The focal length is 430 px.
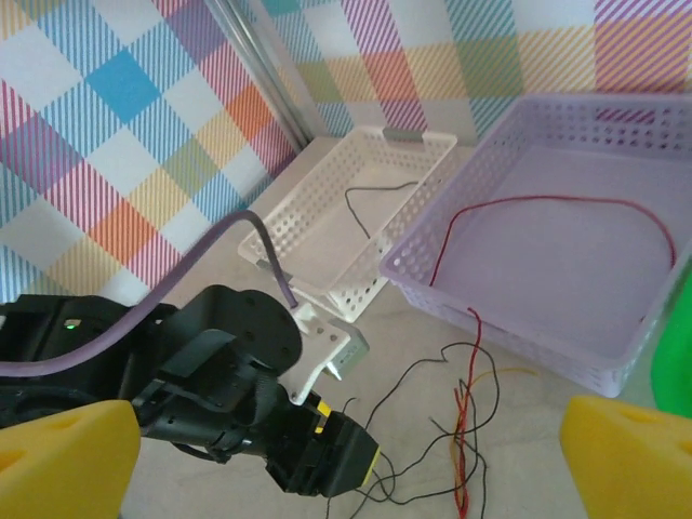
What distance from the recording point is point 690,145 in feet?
1.551

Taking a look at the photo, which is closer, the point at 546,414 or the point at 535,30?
the point at 546,414

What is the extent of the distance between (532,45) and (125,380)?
568mm

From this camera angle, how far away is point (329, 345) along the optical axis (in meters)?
0.335

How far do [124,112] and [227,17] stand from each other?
26.4 cm

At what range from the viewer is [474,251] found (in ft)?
1.760

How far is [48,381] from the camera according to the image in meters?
0.213

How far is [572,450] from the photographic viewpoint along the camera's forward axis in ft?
0.297

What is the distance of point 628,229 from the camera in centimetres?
46.4

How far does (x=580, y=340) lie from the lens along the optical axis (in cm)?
41.2

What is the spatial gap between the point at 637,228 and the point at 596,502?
0.474m

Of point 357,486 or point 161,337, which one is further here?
point 357,486

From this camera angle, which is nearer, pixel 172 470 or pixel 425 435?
pixel 425 435

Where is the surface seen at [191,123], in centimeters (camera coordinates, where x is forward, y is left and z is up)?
(79.9, 28.1, 25.9)

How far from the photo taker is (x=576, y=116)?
0.539 meters

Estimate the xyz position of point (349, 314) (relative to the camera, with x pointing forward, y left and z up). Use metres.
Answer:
(0.535, -0.011, -0.067)

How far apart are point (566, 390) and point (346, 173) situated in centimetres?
47.0

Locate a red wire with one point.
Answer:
(562, 198)
